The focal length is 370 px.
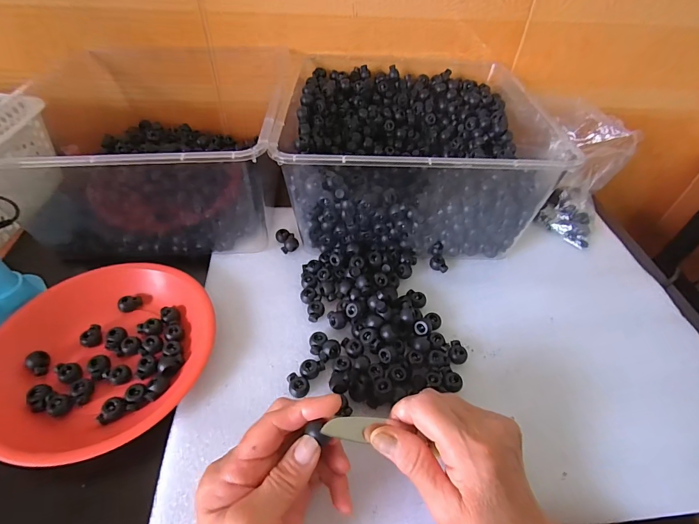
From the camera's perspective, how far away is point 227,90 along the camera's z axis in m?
0.557

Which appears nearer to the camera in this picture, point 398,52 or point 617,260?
point 617,260

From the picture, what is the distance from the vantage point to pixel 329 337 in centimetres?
36.7

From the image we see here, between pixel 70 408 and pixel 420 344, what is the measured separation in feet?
1.025

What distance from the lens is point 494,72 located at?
51.8 centimetres

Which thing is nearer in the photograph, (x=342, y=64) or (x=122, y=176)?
(x=122, y=176)

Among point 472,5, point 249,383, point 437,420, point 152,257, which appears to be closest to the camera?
point 437,420

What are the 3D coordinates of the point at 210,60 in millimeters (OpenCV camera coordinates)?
(-201, -291, 528)

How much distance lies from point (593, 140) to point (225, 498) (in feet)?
1.679

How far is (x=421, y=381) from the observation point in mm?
324

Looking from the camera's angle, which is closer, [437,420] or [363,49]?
[437,420]

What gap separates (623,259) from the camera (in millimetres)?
457

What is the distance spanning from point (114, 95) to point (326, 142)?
0.360 meters

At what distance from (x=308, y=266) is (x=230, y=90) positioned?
0.331 metres

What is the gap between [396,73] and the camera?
0.522 metres

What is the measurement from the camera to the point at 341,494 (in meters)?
0.252

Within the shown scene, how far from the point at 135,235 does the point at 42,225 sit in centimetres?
10.9

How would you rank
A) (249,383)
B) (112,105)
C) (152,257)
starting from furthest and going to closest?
(112,105) > (152,257) > (249,383)

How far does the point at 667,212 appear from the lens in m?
0.704

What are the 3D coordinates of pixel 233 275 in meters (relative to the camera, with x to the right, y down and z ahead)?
(-0.133, 0.015, 0.419)

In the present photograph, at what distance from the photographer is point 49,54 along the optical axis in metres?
0.503

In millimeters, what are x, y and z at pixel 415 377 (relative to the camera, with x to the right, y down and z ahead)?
(59, 104, 326)

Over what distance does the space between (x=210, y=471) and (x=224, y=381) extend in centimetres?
10.7
